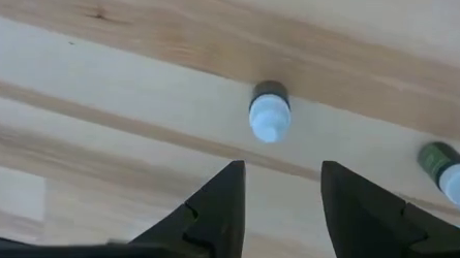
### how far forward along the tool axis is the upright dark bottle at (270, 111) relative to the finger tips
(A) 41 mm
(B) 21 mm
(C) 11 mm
(A) 41 mm

